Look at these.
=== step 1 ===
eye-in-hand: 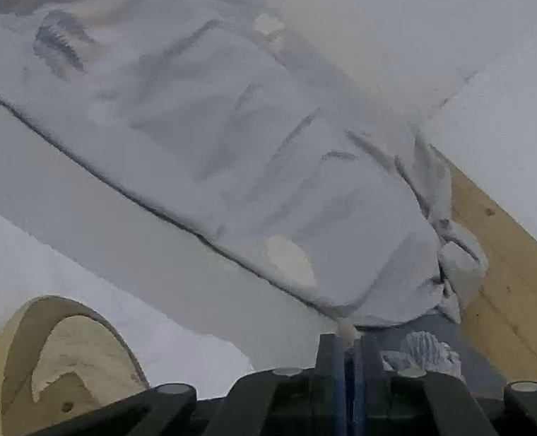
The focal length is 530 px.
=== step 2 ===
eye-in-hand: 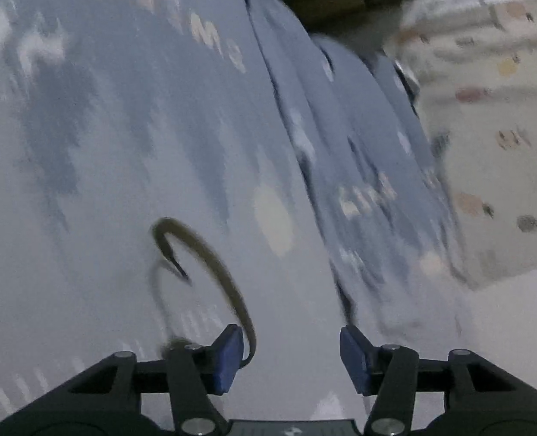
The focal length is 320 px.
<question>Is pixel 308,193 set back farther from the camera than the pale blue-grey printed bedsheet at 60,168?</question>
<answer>Yes.</answer>
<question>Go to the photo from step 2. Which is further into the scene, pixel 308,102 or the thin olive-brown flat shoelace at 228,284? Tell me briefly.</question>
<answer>I'd go with pixel 308,102.</answer>
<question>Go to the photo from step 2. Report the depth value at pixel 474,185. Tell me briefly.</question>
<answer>103.9 centimeters or so.</answer>
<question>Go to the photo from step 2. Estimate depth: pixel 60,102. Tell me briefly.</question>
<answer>15.3 centimeters from the camera.</answer>
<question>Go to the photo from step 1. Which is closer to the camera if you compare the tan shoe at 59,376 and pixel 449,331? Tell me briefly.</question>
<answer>Should be the tan shoe at 59,376.</answer>
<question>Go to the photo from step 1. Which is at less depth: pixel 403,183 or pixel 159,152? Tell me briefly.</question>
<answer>Pixel 159,152 is nearer the lens.</answer>
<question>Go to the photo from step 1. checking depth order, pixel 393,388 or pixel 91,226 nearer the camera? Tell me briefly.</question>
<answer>It's pixel 393,388.</answer>
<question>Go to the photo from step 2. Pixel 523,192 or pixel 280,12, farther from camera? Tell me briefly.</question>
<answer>Pixel 523,192 is more distant.</answer>
